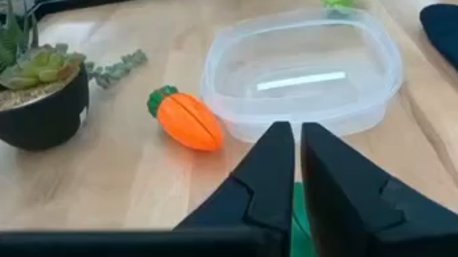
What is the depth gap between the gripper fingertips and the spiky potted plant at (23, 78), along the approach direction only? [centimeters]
25.2 centimeters.

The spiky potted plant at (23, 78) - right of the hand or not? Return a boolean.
False

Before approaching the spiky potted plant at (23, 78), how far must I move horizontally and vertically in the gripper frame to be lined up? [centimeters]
Left by 21.9 centimeters; down by 7.9 centimeters.

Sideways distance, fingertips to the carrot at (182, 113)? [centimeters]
Left by 7.6 centimeters.

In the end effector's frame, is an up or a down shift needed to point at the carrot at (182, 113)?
Down.

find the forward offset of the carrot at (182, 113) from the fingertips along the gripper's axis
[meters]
0.228 meters.

